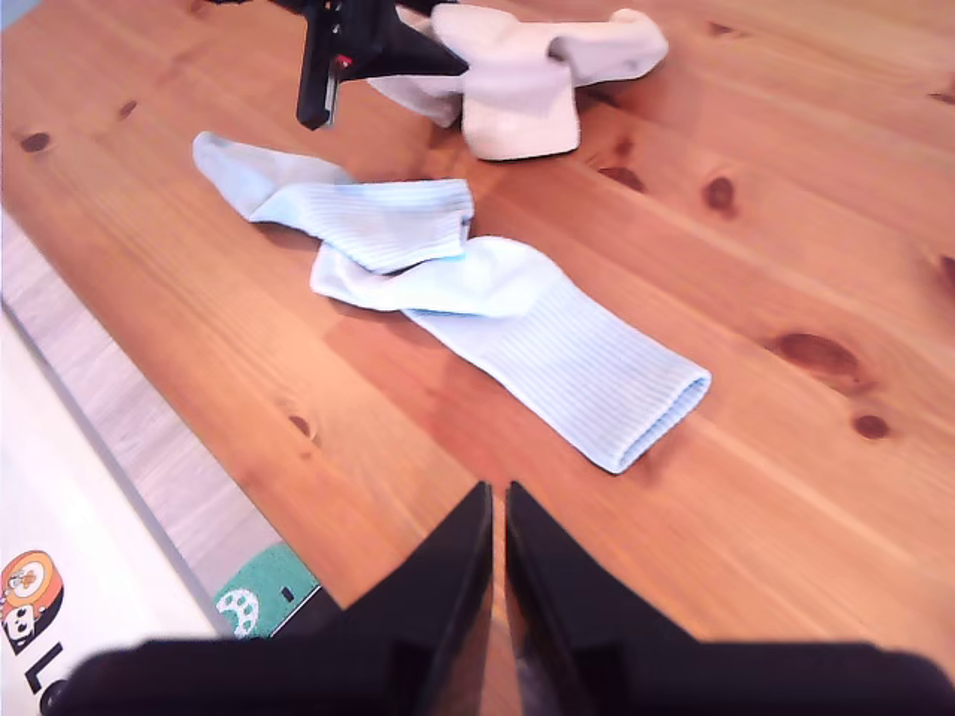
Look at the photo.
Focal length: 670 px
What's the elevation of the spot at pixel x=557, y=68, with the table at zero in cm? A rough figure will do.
5
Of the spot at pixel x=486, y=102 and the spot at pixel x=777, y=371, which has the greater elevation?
spot at pixel x=486, y=102
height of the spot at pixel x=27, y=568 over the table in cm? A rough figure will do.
2
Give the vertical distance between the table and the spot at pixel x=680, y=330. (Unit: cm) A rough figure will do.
0
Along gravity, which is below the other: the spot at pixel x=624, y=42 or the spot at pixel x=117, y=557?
spot at pixel x=117, y=557
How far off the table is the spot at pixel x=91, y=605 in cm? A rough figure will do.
2
